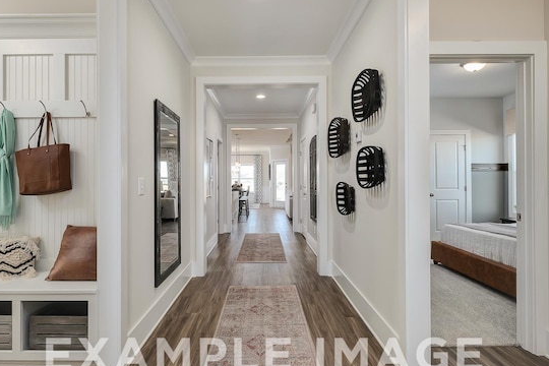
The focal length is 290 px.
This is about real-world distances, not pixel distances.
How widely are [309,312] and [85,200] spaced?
2009 millimetres

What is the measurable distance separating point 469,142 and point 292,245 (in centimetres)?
383

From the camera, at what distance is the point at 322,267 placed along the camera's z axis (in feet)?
11.8

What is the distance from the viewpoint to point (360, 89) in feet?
7.63

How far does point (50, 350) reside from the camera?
170 cm

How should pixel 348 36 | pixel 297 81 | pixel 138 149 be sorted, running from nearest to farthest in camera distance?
1. pixel 138 149
2. pixel 348 36
3. pixel 297 81

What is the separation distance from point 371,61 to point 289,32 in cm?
104

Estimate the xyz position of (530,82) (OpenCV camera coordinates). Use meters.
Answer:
(1.73, -0.68, 2.07)

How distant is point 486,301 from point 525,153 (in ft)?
5.34

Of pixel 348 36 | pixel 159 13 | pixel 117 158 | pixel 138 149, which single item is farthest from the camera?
pixel 348 36

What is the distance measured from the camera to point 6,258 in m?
1.87

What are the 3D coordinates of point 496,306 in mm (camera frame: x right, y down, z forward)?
(2067, 1156, 2798)

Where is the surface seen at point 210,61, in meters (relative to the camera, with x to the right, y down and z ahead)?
(-0.76, -1.44, 3.50)

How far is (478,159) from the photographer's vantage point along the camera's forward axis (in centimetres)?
573

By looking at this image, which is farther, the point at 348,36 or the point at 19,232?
the point at 348,36

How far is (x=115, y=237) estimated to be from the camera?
1.69 m

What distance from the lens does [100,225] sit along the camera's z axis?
169 centimetres

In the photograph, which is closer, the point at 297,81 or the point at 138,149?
the point at 138,149

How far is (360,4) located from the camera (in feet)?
8.08

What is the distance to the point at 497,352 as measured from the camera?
2.04 meters

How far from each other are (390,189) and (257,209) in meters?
10.2

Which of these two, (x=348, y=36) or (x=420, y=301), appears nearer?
(x=420, y=301)

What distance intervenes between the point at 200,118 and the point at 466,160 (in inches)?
196
